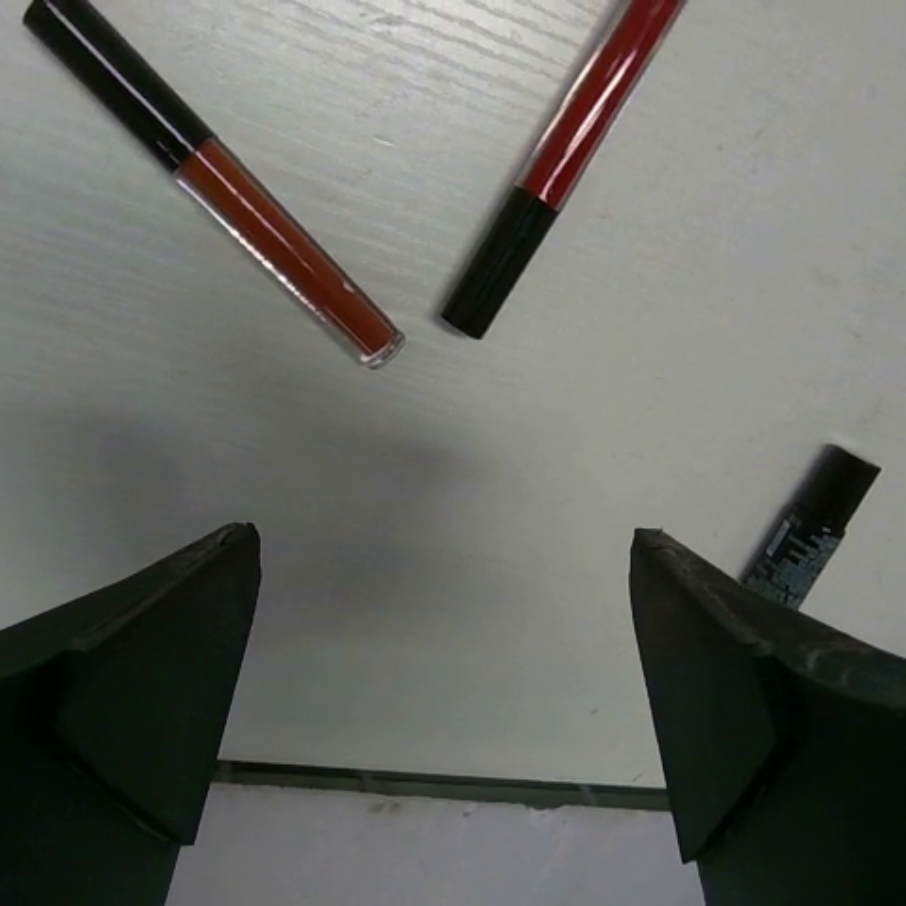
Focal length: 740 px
Q1. Sliding the dark tube seen at (812, 527) straight sideways out of the frame, which way is the shorter trip, left or right?
[A] right [B] left
A1. [A]

Q2. Which side, left or right, should the arm veer to avoid clipping the dark tube seen at (812, 527)?
[A] left [B] right
A2. [A]

Q3. If both were the same real size, which would look smaller in the photo: the black cap seen at (146, 108) or the dark tube seen at (812, 527)?
[A] the dark tube [B] the black cap
A3. [A]

Q4. Is the black cap seen at (146, 108)'s pixel x-coordinate less than half the image width?
[A] yes [B] no
A4. [A]

Q5. Which direction, left or right, do you sweep the black cap seen at (146, 108) to get it closer to the gripper, as the camera sees it?
[A] right [B] left
A5. [A]

Q6. In a coordinate system for this image where y increases upward, would the dark tube seen at (812, 527) get a higher y value than the black cap seen at (146, 108)?
[A] no [B] yes
A6. [A]

